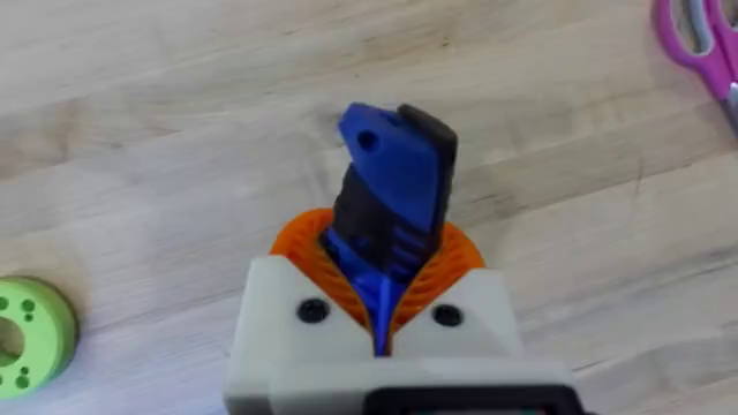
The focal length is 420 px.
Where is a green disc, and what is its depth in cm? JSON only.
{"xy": [32, 338], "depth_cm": 30.8}
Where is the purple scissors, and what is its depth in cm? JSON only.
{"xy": [703, 42], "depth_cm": 35.3}
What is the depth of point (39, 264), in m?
0.329
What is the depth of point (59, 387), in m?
0.329
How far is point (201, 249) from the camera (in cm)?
33.6
